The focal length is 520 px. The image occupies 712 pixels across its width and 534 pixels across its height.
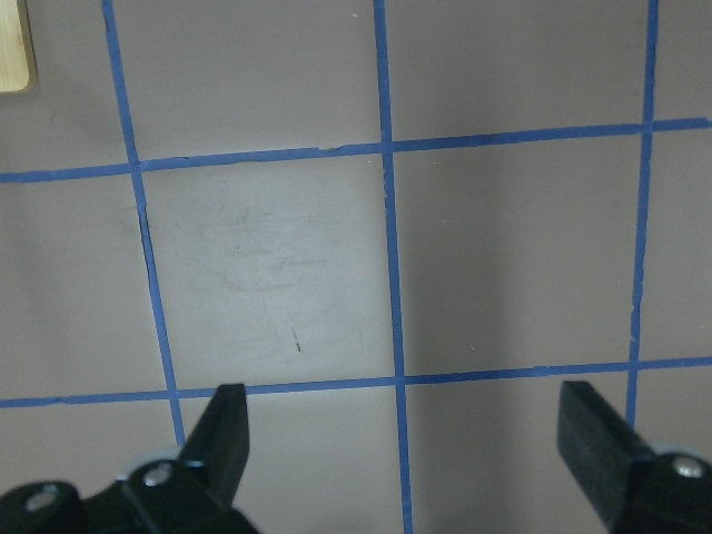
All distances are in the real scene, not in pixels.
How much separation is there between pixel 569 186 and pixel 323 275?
0.250 metres

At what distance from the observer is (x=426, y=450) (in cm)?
56.0

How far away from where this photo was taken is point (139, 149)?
0.487 meters

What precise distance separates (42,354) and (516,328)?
48.8 cm

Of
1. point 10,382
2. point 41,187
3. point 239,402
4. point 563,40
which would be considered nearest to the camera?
point 239,402

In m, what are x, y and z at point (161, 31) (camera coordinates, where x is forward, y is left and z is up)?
(0.462, 0.181, 0.208)

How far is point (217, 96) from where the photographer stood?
47.5cm

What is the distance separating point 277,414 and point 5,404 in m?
0.291

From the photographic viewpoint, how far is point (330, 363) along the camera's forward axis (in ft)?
1.762

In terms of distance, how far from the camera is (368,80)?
1.543 ft

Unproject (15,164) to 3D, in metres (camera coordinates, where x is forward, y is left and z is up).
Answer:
(0.491, 0.332, 0.096)

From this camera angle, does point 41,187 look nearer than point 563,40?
No

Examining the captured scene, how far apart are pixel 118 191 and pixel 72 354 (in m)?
0.180

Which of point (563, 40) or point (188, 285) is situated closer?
point (563, 40)

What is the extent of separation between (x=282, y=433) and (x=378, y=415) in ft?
0.346

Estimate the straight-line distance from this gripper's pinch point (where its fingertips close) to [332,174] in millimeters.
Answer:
357

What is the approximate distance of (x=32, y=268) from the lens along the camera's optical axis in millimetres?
515

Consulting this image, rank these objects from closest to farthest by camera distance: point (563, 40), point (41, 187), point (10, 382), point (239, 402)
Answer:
point (239, 402)
point (563, 40)
point (41, 187)
point (10, 382)

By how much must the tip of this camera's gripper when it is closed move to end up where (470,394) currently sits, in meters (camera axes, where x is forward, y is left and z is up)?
(0.385, -0.098, -0.096)

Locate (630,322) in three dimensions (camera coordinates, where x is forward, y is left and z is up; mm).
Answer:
(523, -267, -57)

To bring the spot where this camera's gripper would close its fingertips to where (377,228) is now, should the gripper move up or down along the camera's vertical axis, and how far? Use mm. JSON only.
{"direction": "up", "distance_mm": 74}

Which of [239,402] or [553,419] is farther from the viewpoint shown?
[553,419]

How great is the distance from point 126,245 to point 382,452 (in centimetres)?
33.9

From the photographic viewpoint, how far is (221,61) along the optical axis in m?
0.468

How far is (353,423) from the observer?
1.815 ft

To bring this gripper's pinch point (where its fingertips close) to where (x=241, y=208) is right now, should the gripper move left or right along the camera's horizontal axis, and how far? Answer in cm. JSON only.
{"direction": "left", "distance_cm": 13.0}

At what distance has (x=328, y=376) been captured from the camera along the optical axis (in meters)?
0.541
